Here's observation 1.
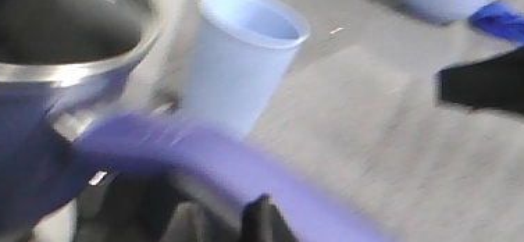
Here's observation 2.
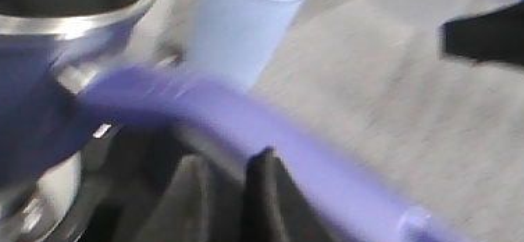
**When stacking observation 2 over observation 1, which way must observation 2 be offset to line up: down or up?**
down

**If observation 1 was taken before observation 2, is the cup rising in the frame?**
yes

